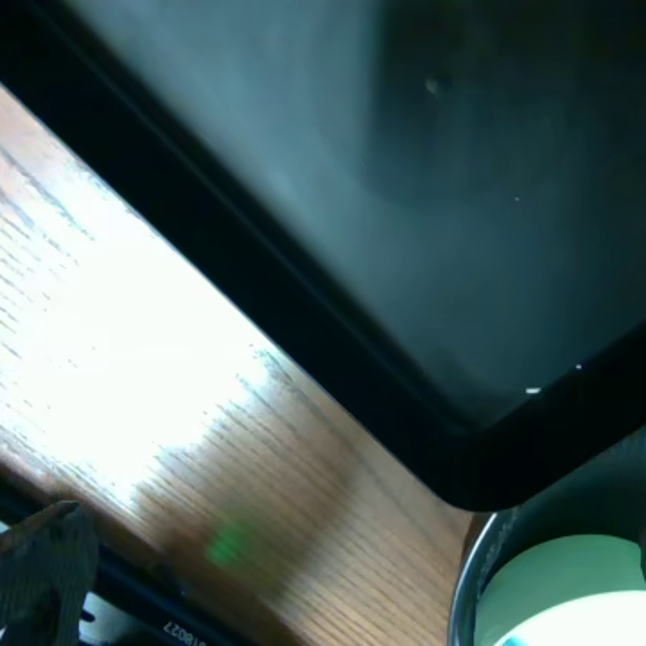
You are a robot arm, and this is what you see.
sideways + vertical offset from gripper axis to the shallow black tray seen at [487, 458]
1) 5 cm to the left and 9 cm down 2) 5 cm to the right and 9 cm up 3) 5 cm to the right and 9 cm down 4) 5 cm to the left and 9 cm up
3

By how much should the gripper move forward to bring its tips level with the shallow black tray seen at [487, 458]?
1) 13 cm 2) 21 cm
1

